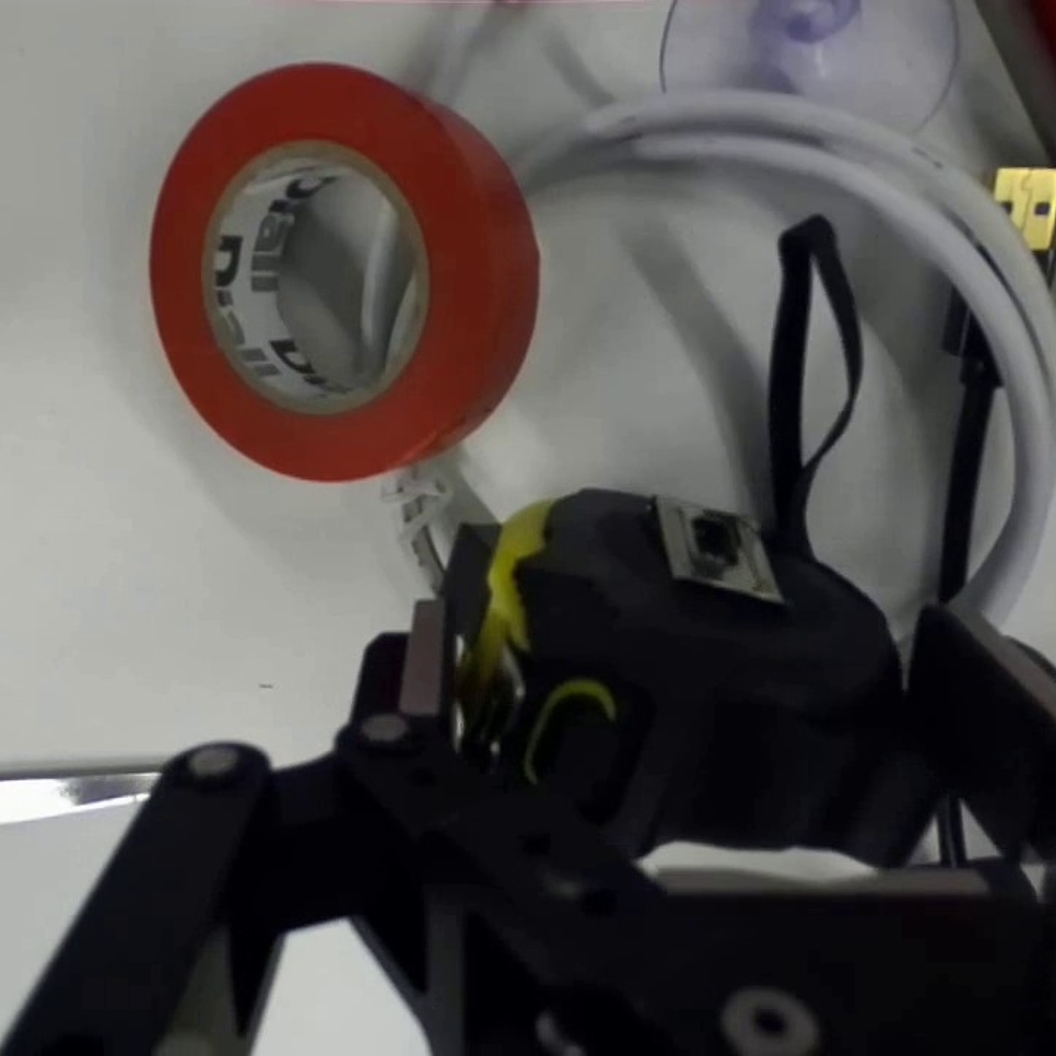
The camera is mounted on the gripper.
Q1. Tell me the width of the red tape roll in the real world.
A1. roughly 6.7 centimetres

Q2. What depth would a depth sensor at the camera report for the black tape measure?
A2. I'd say 14.4 centimetres.

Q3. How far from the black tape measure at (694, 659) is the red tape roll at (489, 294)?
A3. That's roughly 6.3 centimetres.

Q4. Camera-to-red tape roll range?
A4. I'd estimate 15.4 centimetres.

